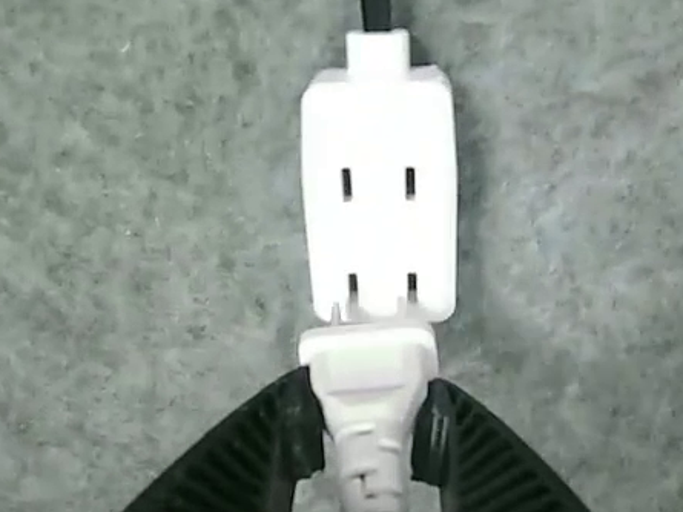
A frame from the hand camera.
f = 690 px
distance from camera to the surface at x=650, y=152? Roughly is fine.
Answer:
14 cm
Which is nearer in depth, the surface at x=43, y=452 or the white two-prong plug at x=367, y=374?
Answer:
the white two-prong plug at x=367, y=374
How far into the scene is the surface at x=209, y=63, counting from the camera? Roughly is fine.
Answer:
15 cm
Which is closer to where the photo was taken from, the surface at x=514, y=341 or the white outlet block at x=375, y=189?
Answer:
the white outlet block at x=375, y=189
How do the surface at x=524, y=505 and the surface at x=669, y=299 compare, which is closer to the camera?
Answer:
the surface at x=524, y=505
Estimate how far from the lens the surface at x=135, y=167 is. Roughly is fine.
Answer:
16 cm
